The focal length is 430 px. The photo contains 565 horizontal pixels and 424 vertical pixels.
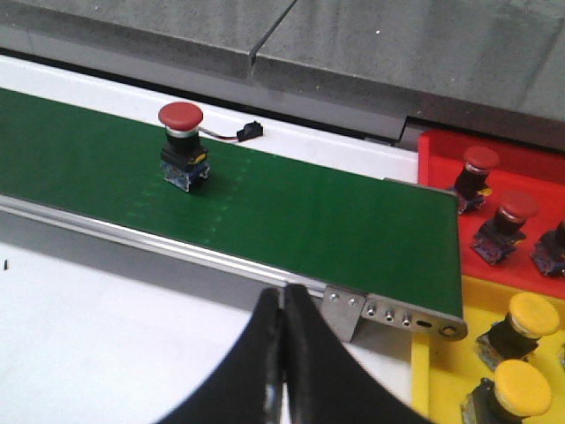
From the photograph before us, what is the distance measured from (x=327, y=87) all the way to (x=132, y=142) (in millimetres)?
271

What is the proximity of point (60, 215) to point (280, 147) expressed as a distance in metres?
0.305

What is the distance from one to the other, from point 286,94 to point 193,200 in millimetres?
283

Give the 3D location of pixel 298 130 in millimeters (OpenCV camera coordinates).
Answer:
(28, -105, 637)

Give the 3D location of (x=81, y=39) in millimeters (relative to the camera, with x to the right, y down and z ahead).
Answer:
(-291, -239, 644)

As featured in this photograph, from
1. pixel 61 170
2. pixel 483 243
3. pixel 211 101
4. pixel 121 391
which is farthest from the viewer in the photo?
pixel 211 101

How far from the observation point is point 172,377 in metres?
0.355

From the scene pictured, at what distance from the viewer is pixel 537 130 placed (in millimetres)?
544

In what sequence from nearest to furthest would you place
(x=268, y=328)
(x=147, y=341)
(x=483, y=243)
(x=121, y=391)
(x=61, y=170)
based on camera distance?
1. (x=268, y=328)
2. (x=121, y=391)
3. (x=147, y=341)
4. (x=61, y=170)
5. (x=483, y=243)

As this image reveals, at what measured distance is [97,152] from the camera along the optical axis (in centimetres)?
44.2

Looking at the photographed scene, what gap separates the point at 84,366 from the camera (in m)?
0.355

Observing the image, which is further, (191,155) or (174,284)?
(174,284)

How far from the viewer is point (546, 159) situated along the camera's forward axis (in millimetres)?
573

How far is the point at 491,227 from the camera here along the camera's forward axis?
0.459m

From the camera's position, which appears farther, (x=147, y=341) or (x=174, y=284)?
(x=174, y=284)

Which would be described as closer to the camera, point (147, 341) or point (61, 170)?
point (147, 341)

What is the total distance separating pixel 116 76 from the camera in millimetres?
685

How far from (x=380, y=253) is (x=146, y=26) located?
46.2 cm

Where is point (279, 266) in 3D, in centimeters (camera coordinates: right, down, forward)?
(0.0, 5.3, 35.9)

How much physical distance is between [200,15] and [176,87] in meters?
0.114

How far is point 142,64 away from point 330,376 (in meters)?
0.664

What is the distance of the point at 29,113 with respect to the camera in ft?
1.575

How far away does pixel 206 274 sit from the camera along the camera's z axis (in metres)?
0.432
